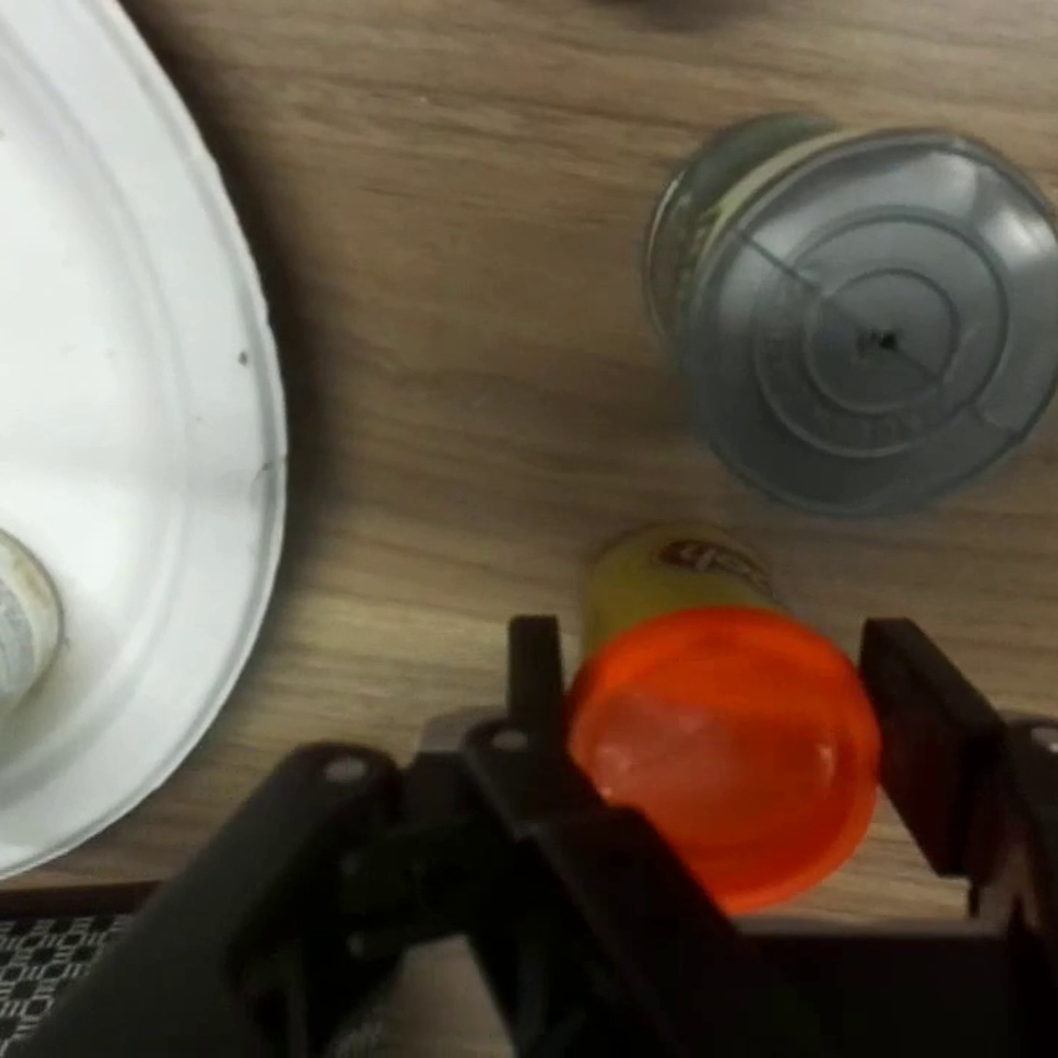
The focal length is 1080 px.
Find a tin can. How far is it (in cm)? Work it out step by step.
Pixel: (857, 252)
Endpoints: (832, 515), (878, 132)
Span in pixels = √((878 - 832)² + (515 - 132)²) = 386 px
Real span ≈ 4.5 cm
Distance from the camera = focal length × real span / span in pixels = 1080 × 4.5 / 386 = 12.6 cm
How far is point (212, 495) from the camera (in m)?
0.186
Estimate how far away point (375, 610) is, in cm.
21.4
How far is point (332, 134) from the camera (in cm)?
17.9
